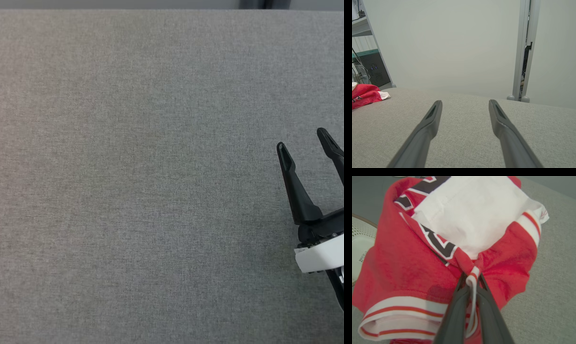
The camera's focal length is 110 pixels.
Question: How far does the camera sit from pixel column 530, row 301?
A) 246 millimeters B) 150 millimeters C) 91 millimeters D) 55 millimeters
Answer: B

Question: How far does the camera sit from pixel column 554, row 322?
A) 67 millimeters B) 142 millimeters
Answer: B

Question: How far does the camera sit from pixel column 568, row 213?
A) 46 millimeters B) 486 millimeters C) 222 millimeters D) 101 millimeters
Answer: C

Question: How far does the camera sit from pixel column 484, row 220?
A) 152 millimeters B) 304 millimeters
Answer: A

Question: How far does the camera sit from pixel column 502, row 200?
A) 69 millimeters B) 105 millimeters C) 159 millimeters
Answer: C

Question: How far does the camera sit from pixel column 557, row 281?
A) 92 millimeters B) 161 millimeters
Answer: B

